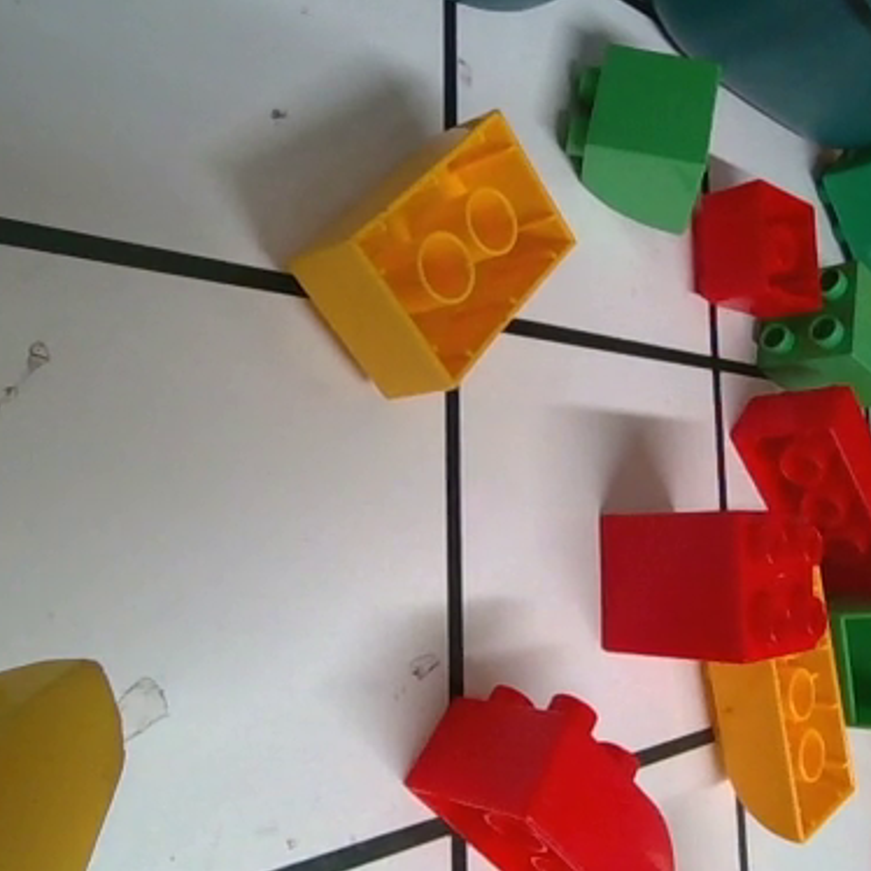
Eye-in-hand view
Would turning the camera left reduce the error in centring the green block near x=646, y=105?
(1) yes
(2) no
Answer:
2
If the image were rotated 90 degrees counterclockwise, would the yellow lego near x=418, y=275 be below or above the green block near x=646, y=105?
(1) above
(2) below
Answer:
2
